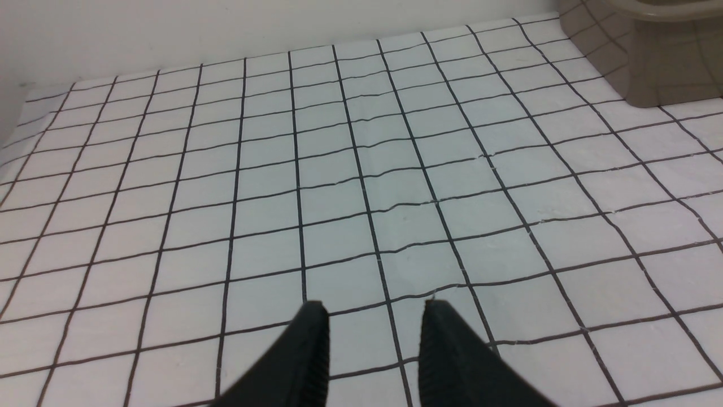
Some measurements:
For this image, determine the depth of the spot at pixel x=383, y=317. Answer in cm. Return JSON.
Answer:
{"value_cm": 28.5}
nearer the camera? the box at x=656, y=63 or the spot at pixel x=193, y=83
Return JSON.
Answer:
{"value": "box at x=656, y=63"}
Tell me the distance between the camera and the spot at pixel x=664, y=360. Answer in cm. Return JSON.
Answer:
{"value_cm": 24.8}
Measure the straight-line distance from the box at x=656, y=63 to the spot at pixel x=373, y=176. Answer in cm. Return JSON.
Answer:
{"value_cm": 21.7}
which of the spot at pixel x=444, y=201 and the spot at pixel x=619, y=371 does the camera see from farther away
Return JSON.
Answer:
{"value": "spot at pixel x=444, y=201"}
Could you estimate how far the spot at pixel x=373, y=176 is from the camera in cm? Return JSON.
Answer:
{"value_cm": 38.1}
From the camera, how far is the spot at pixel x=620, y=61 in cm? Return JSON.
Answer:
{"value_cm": 39.6}
